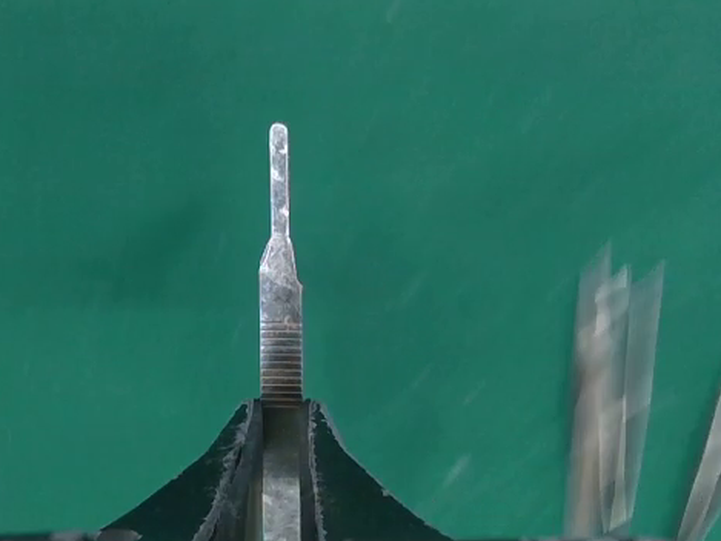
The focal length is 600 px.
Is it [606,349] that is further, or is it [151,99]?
[606,349]

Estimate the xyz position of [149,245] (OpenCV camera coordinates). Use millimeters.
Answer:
(-69, -8, 192)

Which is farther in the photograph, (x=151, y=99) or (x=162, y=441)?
(x=162, y=441)

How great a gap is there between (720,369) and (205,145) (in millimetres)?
198

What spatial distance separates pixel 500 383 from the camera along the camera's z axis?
220 mm

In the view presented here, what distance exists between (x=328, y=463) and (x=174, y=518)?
3.0 centimetres

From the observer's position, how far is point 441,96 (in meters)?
0.181

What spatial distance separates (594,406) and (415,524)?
0.547ft

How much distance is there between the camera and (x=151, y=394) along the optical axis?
0.700 feet

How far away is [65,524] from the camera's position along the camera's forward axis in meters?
0.234

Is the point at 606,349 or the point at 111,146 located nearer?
the point at 111,146

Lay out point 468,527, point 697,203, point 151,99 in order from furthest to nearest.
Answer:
1. point 468,527
2. point 697,203
3. point 151,99

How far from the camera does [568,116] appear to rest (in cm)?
18.6

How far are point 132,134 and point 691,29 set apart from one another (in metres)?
0.164

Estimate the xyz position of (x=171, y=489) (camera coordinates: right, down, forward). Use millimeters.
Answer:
(-29, 34, 88)

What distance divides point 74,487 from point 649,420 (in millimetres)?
226

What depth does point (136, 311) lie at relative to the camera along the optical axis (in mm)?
201

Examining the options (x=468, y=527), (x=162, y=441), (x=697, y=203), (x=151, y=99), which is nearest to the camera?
(x=151, y=99)

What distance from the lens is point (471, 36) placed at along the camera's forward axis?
0.176 metres

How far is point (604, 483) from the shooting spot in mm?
239

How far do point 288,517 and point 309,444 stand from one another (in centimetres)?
3.5

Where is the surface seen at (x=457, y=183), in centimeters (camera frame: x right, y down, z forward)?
(3.0, -2.7, 19.1)

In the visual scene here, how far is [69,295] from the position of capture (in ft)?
0.645
